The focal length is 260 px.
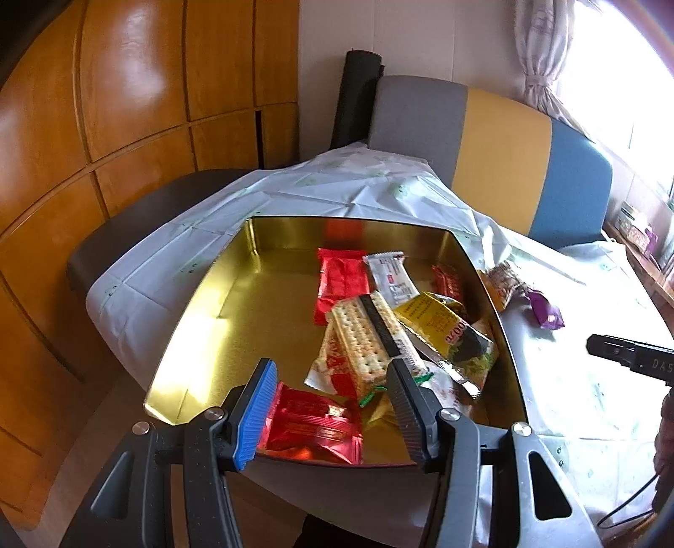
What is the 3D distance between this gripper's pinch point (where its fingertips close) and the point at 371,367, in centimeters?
5.6

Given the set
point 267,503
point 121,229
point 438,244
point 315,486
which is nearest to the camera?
point 315,486

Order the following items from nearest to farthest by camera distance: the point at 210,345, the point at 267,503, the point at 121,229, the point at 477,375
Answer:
1. the point at 477,375
2. the point at 210,345
3. the point at 121,229
4. the point at 267,503

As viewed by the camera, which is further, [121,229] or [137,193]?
[137,193]

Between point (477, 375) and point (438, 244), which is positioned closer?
point (477, 375)

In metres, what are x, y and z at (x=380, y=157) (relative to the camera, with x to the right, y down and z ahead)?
(0.163, -0.451, 0.759)

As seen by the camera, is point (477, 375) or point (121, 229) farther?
point (121, 229)

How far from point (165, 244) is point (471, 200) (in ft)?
3.296

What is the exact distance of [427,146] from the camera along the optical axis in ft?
2.729

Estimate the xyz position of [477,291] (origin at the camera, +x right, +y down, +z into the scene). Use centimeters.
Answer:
(15.0, -0.3, 23.6)

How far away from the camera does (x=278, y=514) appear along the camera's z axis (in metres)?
0.526

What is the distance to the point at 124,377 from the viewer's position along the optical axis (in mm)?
738

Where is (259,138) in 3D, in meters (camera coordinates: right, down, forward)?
(-0.331, -0.715, 1.007)

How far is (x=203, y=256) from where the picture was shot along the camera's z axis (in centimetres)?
34.4

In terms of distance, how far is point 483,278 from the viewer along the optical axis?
31.1cm

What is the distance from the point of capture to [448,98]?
0.709 metres

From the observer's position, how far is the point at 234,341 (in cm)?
23.9

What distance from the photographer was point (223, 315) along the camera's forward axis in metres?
0.262

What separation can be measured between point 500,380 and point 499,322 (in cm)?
5.0

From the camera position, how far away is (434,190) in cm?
52.6

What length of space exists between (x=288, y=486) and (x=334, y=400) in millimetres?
78

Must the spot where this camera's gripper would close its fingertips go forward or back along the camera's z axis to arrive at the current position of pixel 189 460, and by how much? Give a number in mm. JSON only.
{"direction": "back", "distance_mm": 81}

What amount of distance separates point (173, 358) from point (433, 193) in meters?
0.560

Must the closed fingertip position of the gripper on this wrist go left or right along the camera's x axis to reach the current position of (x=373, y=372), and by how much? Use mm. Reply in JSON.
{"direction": "right", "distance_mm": 30}

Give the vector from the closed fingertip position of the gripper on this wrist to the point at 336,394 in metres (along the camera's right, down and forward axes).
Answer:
(0.004, 0.042, 0.058)

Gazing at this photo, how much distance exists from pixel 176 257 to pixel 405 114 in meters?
0.962

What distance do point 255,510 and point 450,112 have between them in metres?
1.490
